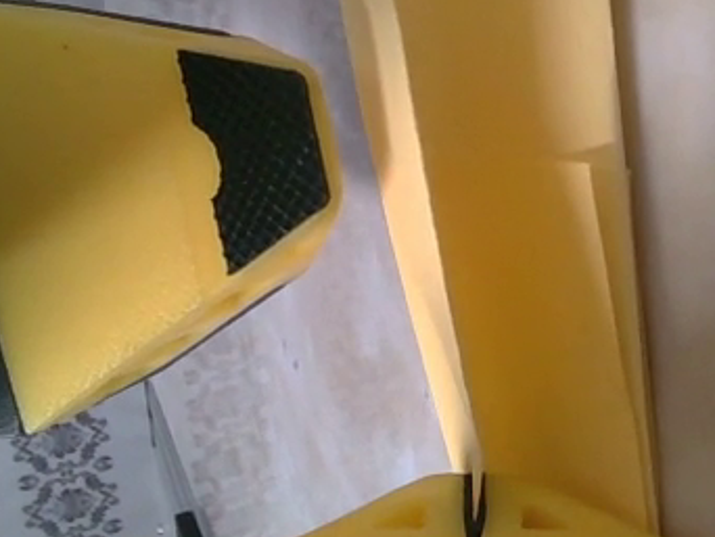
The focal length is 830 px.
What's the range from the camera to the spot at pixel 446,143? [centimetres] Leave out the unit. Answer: 8.7
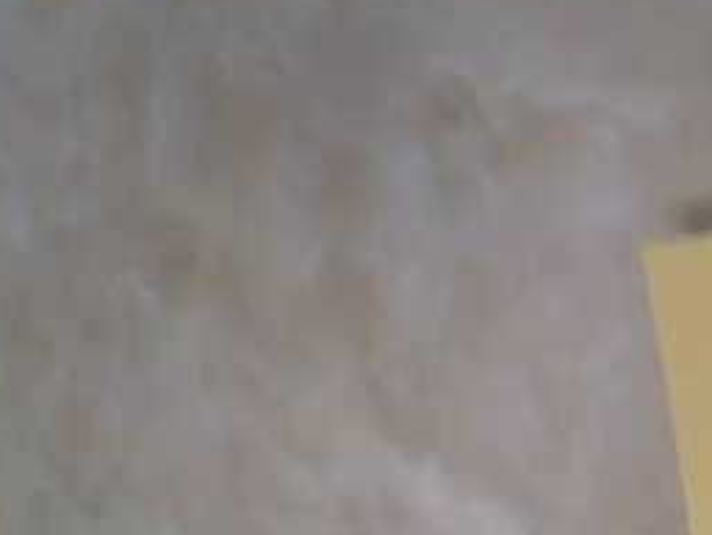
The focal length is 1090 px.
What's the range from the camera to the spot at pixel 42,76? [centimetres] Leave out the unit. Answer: 41.7
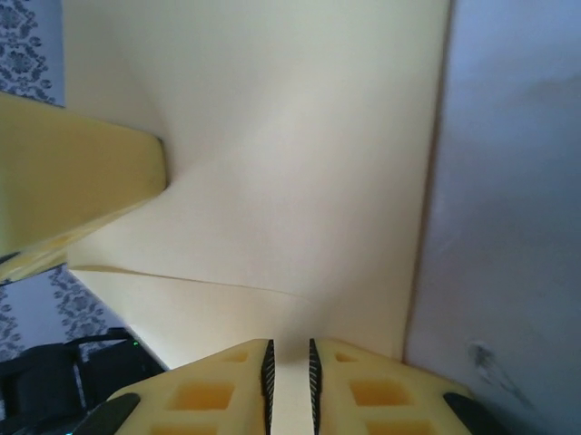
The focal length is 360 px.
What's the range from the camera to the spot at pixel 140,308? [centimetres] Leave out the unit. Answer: 15.4
